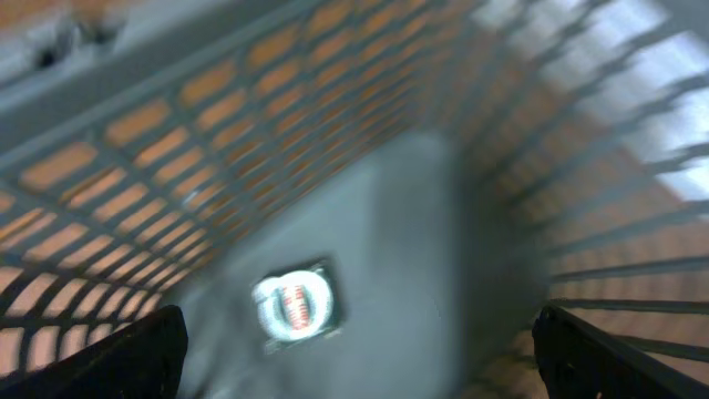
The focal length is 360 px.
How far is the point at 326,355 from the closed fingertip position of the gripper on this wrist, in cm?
25.2

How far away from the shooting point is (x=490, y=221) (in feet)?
1.21

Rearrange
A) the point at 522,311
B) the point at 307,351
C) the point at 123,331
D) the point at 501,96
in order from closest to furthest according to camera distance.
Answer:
the point at 123,331 → the point at 501,96 → the point at 307,351 → the point at 522,311

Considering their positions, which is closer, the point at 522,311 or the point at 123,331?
the point at 123,331

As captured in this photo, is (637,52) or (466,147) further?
(466,147)

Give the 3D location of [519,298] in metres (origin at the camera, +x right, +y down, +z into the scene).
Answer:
(0.157, 0.096, 0.347)

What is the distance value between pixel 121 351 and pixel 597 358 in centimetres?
9.5

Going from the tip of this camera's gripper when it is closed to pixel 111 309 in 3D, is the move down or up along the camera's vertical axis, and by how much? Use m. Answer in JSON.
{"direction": "down", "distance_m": 0.047}

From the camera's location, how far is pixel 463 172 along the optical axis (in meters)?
0.38

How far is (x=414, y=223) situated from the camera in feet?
1.20

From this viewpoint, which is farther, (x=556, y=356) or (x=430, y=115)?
(x=430, y=115)

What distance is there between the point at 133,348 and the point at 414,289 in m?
0.30

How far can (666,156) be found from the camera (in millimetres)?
220

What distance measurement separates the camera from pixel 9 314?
0.19m

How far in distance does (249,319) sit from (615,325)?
29.1 centimetres

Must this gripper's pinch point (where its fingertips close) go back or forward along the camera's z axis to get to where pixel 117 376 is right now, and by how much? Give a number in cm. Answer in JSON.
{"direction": "back", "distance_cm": 2.5}

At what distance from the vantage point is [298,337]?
316 mm

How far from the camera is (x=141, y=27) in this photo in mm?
130

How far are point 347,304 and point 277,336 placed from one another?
6.8 centimetres

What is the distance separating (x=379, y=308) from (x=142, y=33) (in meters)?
0.28

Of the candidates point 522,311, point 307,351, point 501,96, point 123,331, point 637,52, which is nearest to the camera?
point 123,331

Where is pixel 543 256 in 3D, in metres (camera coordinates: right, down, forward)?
(0.185, 0.056, 0.356)

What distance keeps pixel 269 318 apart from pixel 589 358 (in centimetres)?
28.3

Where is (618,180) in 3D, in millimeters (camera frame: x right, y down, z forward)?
(188, -14, 256)

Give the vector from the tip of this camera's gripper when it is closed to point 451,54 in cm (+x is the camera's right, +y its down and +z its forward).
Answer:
(7.5, -14.8, 18.8)

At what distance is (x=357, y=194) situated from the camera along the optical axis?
368 millimetres

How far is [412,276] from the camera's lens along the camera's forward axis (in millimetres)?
349
